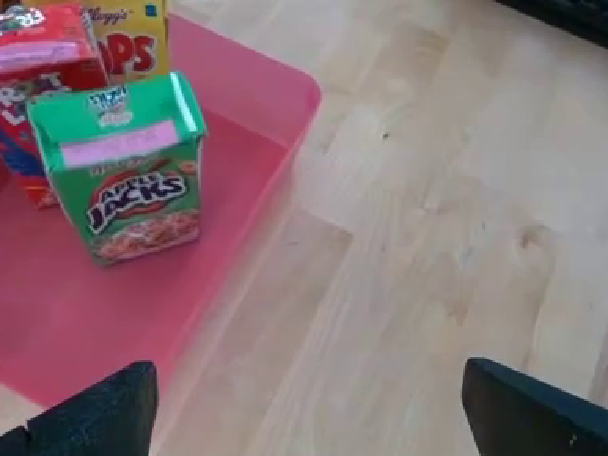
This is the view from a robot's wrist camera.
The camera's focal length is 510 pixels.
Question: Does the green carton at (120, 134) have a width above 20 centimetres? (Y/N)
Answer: N.

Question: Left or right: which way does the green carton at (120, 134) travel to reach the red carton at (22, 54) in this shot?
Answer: left

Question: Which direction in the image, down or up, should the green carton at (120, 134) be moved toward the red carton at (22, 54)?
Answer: up

